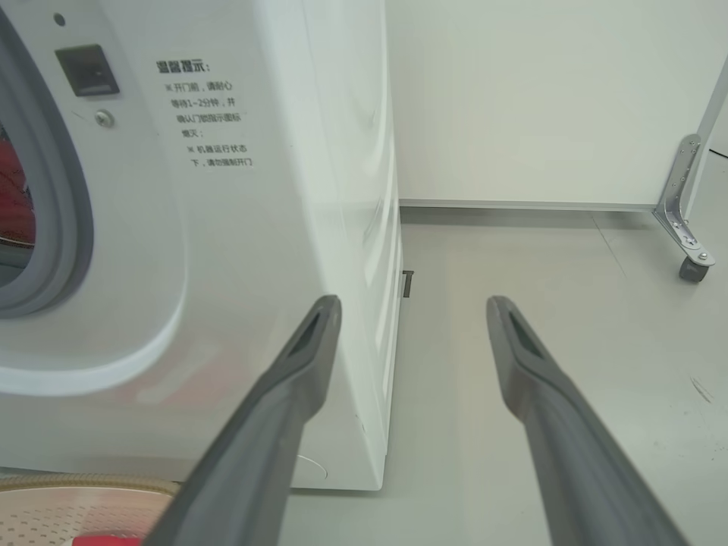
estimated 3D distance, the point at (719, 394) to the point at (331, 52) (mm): 633
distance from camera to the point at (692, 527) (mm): 355
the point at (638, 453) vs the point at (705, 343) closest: point at (638, 453)
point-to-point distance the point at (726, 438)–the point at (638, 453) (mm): 121
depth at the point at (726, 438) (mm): 417
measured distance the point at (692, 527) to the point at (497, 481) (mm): 208
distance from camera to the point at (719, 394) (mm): 460
